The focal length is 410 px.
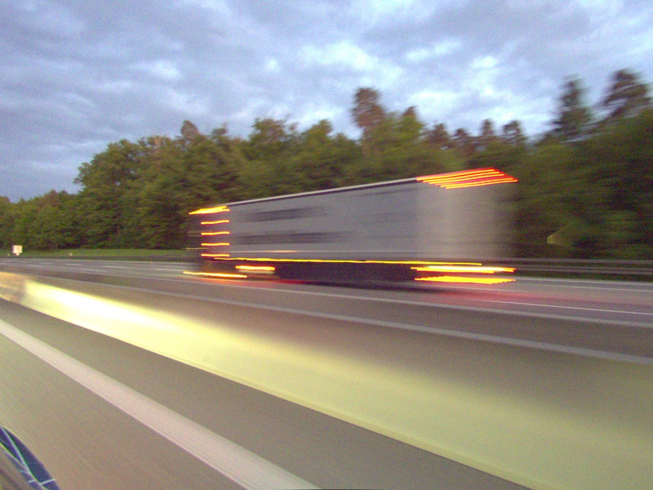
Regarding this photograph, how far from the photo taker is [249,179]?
2338 inches

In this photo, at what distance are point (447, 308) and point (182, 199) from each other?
5698 centimetres

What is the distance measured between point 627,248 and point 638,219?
272cm

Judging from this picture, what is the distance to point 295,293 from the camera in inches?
589

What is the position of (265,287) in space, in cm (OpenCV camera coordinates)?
(-264, 181, 1783)

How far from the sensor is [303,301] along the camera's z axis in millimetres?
12428

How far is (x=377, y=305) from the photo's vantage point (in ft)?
36.5

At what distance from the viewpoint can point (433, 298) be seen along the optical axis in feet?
42.4

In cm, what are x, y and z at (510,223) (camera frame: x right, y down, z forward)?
(551, -60, 1204)

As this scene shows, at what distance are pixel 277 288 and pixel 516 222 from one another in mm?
9679

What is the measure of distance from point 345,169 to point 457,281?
36463mm

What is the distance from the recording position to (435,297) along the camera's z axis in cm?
1318

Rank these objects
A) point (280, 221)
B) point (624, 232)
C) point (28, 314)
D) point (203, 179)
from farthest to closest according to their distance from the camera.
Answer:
point (203, 179), point (624, 232), point (280, 221), point (28, 314)

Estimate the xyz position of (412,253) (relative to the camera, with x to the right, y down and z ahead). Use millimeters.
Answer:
(3024, 281, 14191)

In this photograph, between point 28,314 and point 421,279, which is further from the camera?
point 421,279

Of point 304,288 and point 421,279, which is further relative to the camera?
point 304,288

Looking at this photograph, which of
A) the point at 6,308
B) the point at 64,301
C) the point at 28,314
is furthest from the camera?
the point at 6,308

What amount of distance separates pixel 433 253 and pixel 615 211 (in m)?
30.2

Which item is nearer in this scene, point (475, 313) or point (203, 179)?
point (475, 313)

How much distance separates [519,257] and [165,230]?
71.2m

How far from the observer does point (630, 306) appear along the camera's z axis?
10.8 metres

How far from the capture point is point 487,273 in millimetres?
14009

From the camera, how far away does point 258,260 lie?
20018 mm
